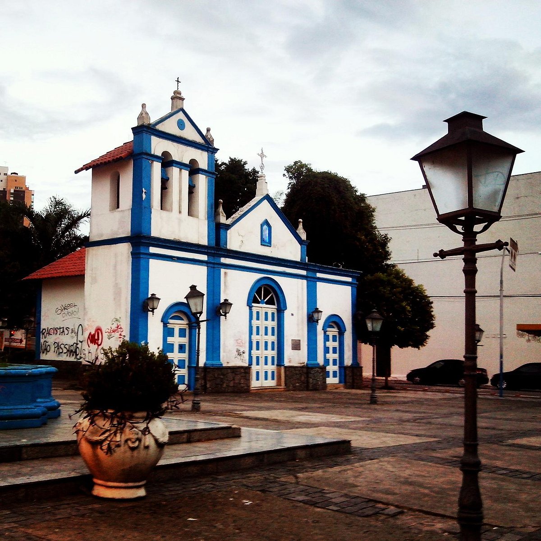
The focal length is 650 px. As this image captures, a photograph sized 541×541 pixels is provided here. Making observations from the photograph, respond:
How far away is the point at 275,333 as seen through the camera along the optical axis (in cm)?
2455

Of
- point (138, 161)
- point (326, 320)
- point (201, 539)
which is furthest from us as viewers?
point (326, 320)

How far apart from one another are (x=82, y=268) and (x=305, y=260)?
870 cm

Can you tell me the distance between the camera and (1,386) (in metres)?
8.43

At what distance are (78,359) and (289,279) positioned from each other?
8.37m

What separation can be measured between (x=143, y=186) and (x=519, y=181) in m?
24.8

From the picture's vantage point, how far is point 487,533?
18.5 ft

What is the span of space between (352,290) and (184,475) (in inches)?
834

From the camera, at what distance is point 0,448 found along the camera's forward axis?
7.12 meters

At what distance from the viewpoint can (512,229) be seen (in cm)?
3681

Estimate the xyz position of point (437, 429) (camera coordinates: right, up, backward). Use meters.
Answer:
(3.37, -3.20, -13.08)

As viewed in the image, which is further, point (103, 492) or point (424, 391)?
point (424, 391)

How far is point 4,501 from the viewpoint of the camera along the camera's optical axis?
5984 millimetres

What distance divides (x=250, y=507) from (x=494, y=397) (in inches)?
820

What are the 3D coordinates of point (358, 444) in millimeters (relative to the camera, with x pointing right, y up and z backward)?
(1428, -2815, -10539)

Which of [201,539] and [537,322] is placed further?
[537,322]

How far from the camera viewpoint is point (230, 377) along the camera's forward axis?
872 inches

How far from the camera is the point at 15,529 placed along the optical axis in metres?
5.32

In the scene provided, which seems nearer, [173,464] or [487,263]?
[173,464]

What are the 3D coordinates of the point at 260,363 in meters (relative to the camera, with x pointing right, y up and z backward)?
(-0.37, -3.39, -23.70)

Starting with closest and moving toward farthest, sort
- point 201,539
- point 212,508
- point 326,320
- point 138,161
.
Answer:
1. point 201,539
2. point 212,508
3. point 138,161
4. point 326,320

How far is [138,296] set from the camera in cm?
1944

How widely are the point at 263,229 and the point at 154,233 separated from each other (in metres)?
5.25
